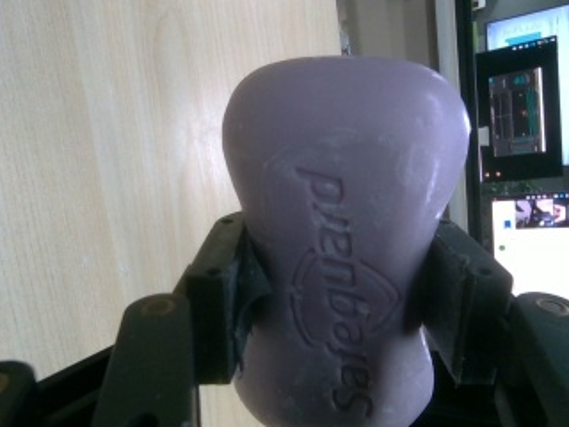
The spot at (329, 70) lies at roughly 6.4 cm from the camera.
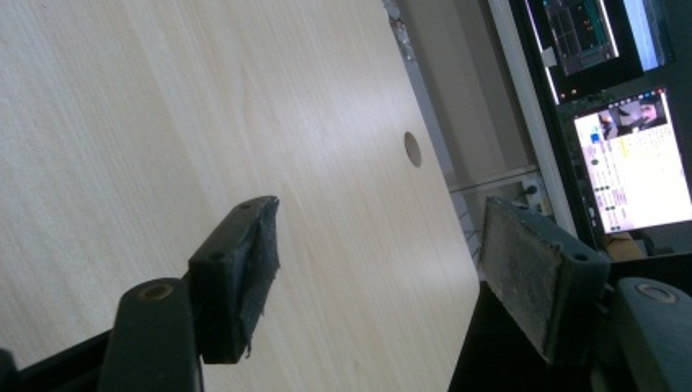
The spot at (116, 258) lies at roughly 15.7 cm from the camera.
